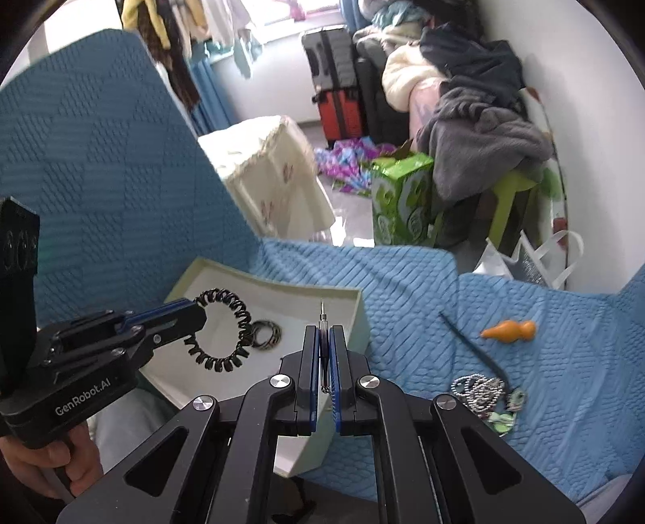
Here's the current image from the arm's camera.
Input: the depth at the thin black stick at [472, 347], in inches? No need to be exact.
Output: The depth is 10 in.
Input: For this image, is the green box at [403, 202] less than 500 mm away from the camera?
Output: no
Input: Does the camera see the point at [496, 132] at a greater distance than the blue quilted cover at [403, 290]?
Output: yes
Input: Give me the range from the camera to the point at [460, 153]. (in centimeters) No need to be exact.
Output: Around 49 cm.
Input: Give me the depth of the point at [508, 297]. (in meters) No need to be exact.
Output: Around 0.28 m.
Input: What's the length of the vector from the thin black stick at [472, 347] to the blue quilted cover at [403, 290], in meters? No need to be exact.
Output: The distance is about 0.13 m.
